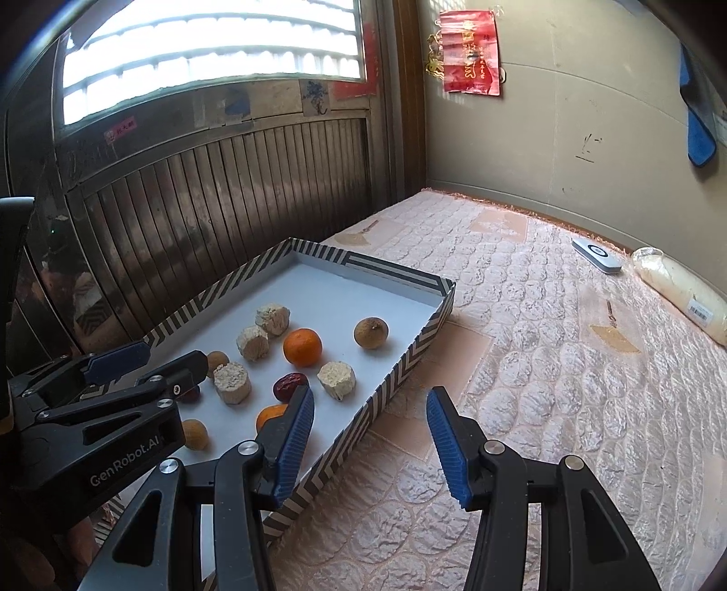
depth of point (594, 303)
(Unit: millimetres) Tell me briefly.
The camera sees point (594, 303) at a depth of 268 mm.
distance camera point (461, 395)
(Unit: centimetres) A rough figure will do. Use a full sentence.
From where the picture was taken, point (461, 395) is about 20 cm away.
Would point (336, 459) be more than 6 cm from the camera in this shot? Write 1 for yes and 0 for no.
1
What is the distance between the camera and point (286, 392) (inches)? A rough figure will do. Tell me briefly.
The range from the camera to point (286, 392) is 8 in.
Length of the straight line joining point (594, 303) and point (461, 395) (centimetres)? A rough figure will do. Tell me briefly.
The distance of point (594, 303) from point (461, 395) is about 24 cm.
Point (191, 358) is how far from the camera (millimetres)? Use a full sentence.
From the viewpoint of this photo, point (191, 358) is 132 mm away.
